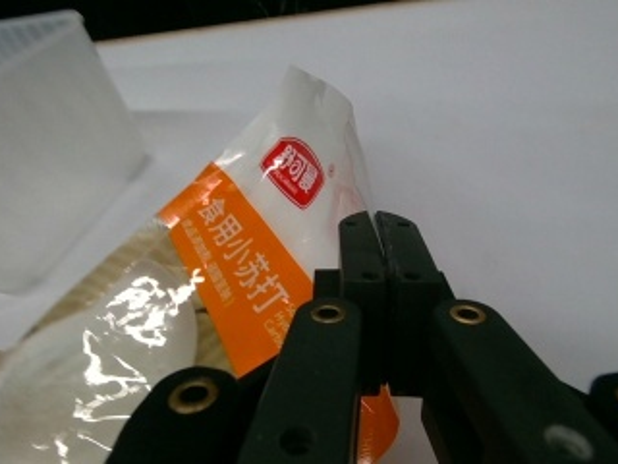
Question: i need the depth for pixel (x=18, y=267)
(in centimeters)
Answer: Approximately 23.7 cm.

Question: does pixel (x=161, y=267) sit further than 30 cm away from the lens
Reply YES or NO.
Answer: NO

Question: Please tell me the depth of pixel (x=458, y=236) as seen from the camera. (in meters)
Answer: Somewhere near 0.188 m.

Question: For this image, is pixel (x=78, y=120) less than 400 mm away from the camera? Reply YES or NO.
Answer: YES

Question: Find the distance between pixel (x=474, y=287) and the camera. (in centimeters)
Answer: Approximately 17.0 cm.

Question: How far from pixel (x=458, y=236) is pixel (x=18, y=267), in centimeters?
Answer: It's about 23.1 cm.

